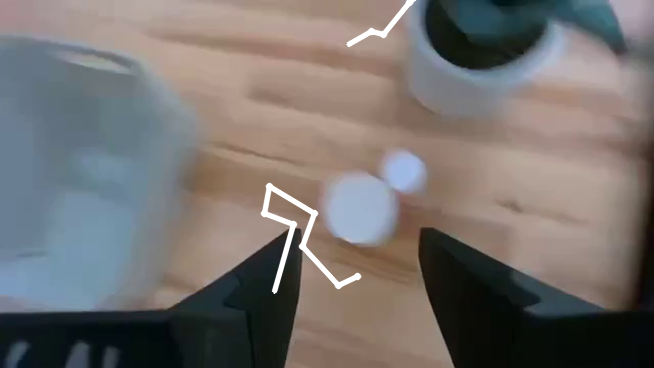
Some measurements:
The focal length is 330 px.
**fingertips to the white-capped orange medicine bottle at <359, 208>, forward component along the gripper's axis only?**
Around 97 mm

